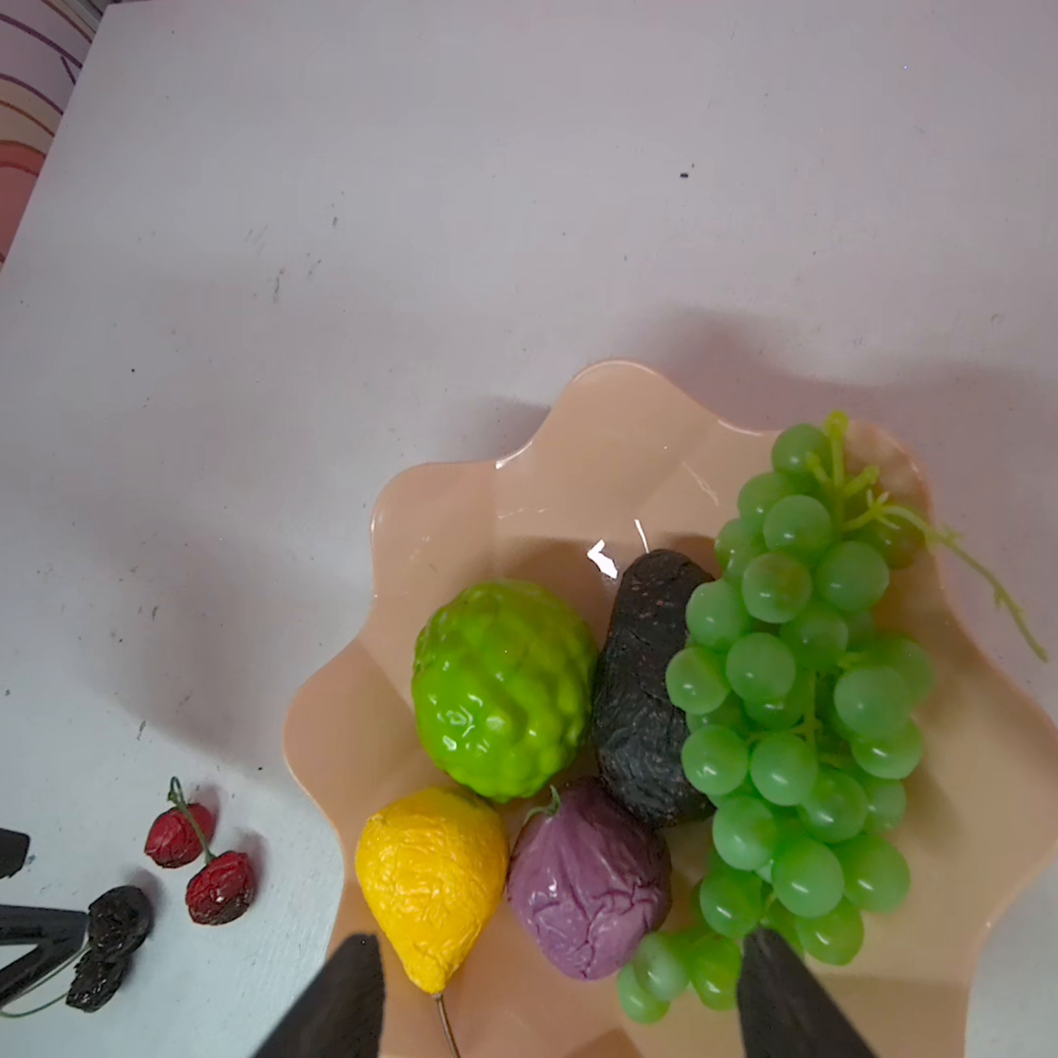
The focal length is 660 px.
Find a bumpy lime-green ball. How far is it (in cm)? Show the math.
Position in the image: (502, 651)
Endpoints: (412, 678), (589, 700)
Span in the image = √((589 − 412)² + (700 − 678)²) = 178 px
Actual span ≈ 6.1 cm
Depth = focal length × actual span / span in the image = 660 × 6.1 / 178 = 22.6 cm
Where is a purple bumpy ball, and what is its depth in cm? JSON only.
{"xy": [588, 881], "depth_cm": 21.2}
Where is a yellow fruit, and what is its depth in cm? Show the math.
Position in the image: (430, 857)
Endpoints: (377, 920), (505, 847)
Span in the image = √((505 − 377)² + (920 − 847)²) = 147 px
Actual span ≈ 4.8 cm
Depth = focal length × actual span / span in the image = 660 × 4.8 / 147 = 21.6 cm
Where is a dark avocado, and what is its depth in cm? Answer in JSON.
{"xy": [641, 729], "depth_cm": 21.4}
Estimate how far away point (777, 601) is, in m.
0.178
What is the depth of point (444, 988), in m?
0.236
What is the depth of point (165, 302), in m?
0.447
